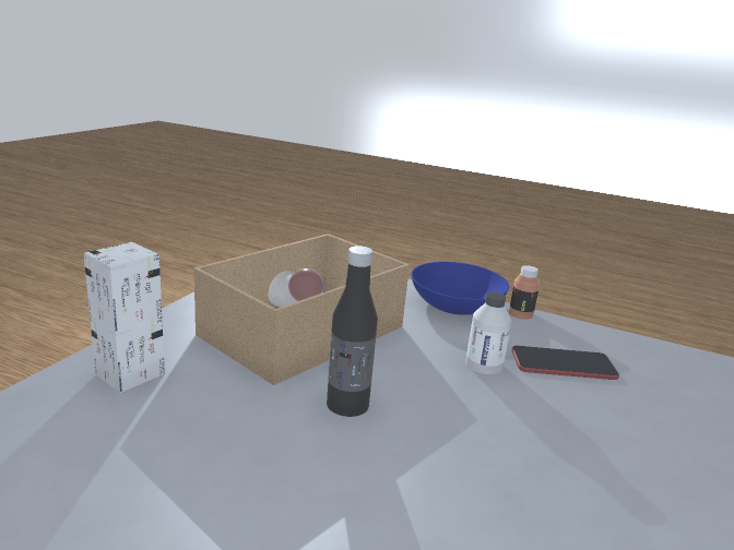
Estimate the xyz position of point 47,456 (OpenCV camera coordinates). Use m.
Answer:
(-0.375, 0.214, 0.706)

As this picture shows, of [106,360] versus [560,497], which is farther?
[106,360]

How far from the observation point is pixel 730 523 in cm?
71.0

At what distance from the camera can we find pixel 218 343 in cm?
96.3

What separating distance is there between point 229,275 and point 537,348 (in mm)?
535

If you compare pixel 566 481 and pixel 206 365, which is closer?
pixel 566 481

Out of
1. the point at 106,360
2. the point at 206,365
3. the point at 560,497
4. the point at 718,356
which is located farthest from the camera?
the point at 718,356

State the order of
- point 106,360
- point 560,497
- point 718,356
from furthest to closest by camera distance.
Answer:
point 718,356
point 106,360
point 560,497

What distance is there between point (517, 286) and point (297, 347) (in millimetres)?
473

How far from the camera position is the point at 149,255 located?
0.810 m

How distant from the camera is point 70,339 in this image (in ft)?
7.287

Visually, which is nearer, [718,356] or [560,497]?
[560,497]

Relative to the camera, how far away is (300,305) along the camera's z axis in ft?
2.882

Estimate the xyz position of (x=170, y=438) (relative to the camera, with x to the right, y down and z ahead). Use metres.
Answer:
(-0.245, 0.204, 0.757)

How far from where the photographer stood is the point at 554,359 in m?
1.019

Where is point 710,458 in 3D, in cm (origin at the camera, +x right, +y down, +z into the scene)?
(45.0, 24.2, 81.9)

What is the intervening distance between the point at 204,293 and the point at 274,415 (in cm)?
24.8

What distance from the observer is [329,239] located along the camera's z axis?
116.9 centimetres

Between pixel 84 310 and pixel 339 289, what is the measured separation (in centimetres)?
187.7

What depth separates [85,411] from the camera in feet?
2.594

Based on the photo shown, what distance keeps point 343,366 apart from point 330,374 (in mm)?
33

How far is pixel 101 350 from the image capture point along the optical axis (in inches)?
33.09

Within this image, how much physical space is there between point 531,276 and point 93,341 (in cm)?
75.9
